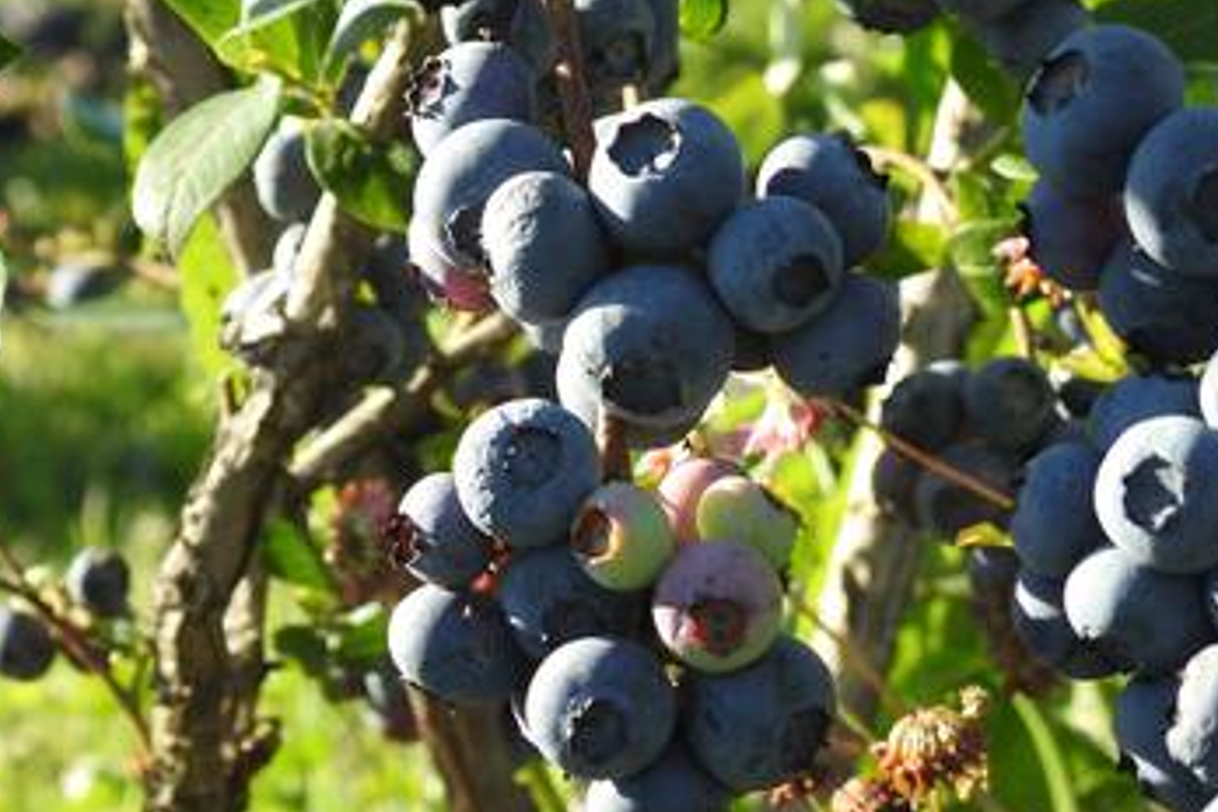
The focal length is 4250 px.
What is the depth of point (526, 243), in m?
0.403
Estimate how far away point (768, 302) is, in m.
0.400
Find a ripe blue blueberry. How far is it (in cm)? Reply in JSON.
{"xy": [1097, 106], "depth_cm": 41.9}
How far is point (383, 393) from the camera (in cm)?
55.9
